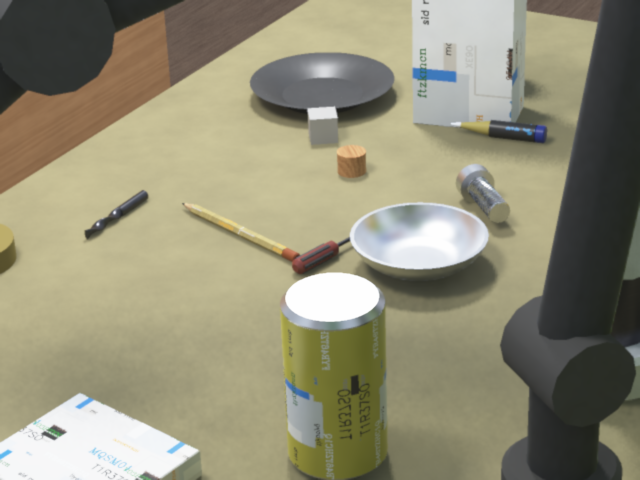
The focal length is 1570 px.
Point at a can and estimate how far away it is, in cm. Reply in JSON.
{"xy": [335, 376], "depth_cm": 97.3}
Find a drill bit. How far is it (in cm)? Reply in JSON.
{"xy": [118, 212], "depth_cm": 134.6}
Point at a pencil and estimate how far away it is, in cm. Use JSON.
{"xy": [242, 232], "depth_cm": 130.5}
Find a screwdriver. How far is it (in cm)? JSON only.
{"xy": [317, 256], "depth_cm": 125.7}
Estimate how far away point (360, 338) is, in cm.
96.5
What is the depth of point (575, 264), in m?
0.887
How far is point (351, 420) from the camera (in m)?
0.991
